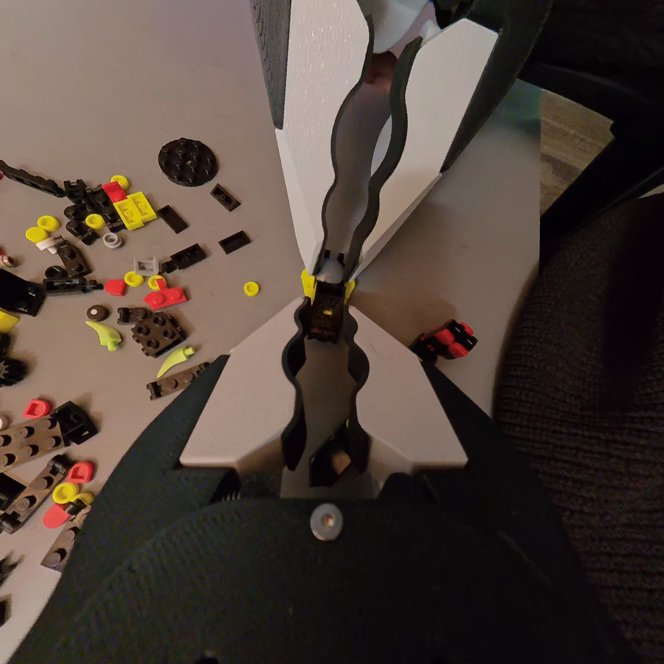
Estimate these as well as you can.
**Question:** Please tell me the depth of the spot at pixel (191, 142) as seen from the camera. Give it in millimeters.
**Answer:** The spot at pixel (191, 142) sits about 170 millimeters away.

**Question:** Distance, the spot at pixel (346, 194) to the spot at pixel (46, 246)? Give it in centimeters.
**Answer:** 16.5 centimeters

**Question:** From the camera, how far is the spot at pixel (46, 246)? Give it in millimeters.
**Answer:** It's roughly 135 millimeters from the lens.

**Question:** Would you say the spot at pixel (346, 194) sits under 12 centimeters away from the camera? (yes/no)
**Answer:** No

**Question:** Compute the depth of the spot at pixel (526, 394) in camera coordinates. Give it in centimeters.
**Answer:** Close to 15.2 centimeters.

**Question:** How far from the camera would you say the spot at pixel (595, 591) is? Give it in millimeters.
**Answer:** Depth: 116 millimeters.

